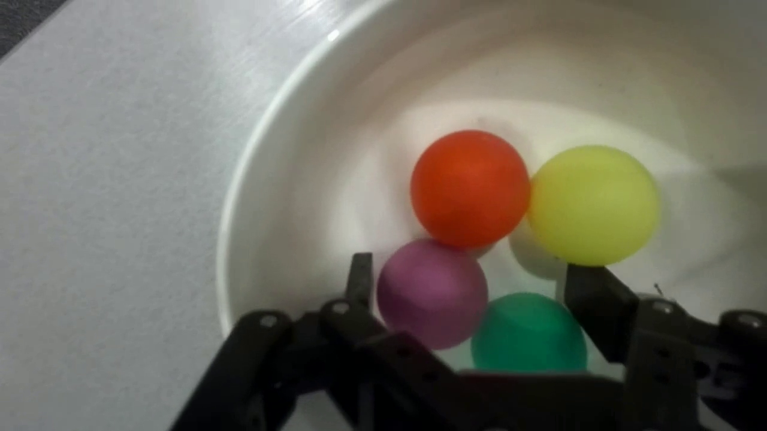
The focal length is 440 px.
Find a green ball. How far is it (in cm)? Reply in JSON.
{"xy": [529, 333], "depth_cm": 14.4}
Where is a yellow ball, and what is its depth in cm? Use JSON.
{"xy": [594, 205], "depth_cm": 13.1}
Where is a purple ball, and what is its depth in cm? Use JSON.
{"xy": [432, 294], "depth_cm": 14.4}
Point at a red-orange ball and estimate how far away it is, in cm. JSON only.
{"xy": [470, 189], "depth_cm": 13.5}
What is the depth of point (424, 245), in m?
0.16
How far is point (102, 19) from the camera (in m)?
0.18
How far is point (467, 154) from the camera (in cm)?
13.7
